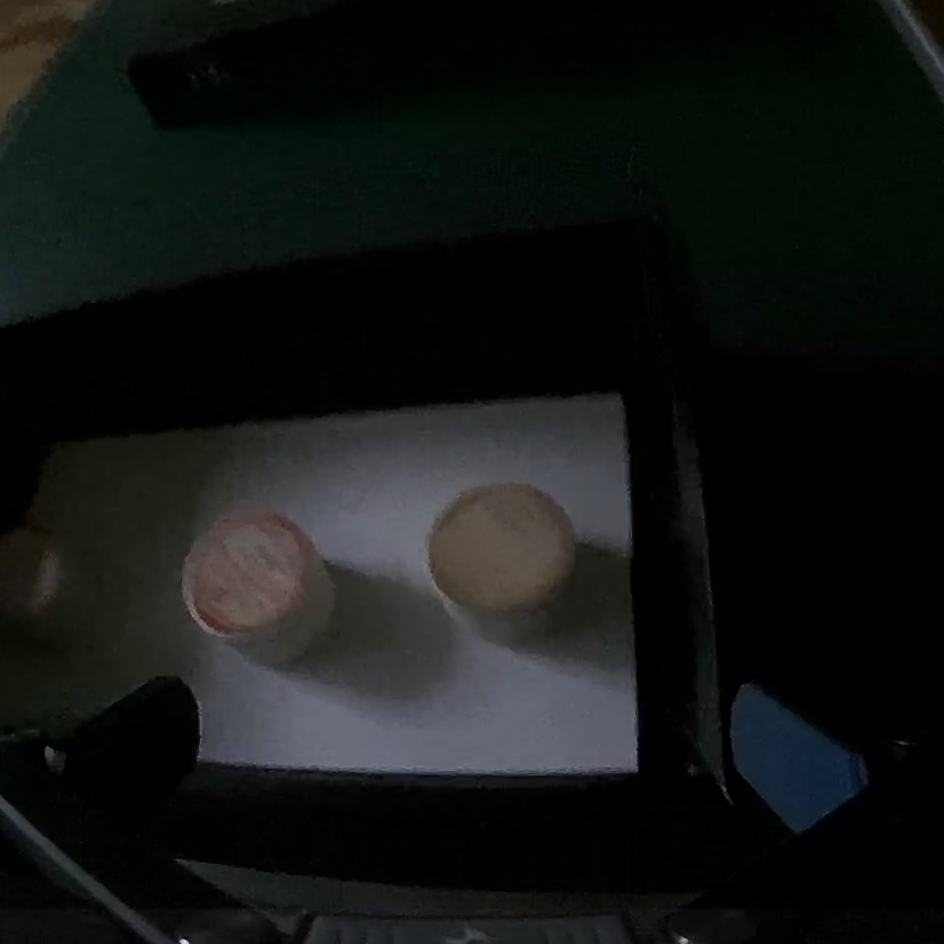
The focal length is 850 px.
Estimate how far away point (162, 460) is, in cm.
29.4
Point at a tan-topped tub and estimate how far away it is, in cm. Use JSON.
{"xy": [502, 555], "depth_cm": 22.3}
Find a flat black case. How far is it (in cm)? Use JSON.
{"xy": [248, 35], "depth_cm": 37.0}
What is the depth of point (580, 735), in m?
0.22
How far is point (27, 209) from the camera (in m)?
0.41
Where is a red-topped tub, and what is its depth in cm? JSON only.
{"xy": [253, 583], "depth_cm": 23.4}
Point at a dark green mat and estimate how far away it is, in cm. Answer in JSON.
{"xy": [813, 103], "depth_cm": 33.8}
